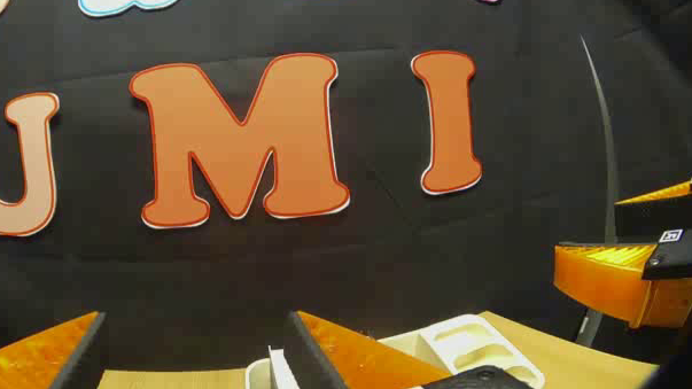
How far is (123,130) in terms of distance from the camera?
54.8 cm

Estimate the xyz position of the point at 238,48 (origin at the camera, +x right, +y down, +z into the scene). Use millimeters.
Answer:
(-179, -297, 590)

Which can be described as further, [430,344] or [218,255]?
[218,255]

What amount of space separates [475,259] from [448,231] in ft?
0.40

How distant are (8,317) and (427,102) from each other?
1054 millimetres

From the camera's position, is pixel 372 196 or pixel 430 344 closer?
pixel 430 344

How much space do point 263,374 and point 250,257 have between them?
27.1 cm

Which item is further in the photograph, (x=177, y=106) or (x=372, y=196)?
(x=372, y=196)

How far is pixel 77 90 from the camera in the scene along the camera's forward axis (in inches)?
20.02

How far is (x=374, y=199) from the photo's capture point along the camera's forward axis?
0.72 m

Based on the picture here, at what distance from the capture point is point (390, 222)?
0.73 metres

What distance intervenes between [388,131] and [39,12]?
0.77 meters

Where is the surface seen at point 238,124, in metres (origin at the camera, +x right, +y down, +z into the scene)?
(-0.184, -0.138, 0.604)

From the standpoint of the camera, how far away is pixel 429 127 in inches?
27.91

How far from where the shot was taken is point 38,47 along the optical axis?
47.4cm

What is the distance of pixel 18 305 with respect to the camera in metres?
0.54

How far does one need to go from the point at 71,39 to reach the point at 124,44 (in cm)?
11.9

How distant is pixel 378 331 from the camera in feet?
2.62

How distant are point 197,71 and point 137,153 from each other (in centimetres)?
20.2

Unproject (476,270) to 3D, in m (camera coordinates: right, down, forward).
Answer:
(0.315, 0.194, 0.797)

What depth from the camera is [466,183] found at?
2.418 feet
